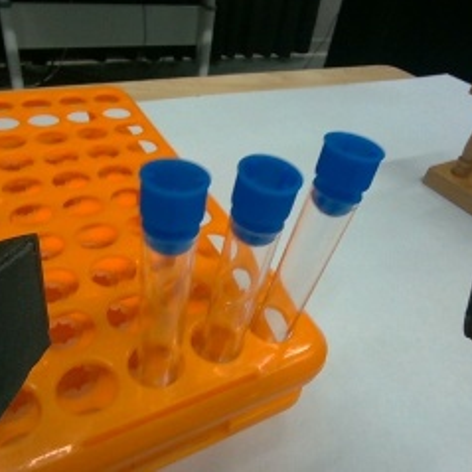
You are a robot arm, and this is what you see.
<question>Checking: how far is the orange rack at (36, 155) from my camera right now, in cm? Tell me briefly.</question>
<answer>22.5 cm, roughly.</answer>
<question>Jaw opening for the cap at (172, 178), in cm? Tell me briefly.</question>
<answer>roughly 1.4 cm</answer>
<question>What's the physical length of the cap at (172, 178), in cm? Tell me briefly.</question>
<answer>Somewhere around 2.2 cm.</answer>
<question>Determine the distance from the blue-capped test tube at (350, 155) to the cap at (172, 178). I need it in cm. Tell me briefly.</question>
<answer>Straight line: 4.6 cm.</answer>
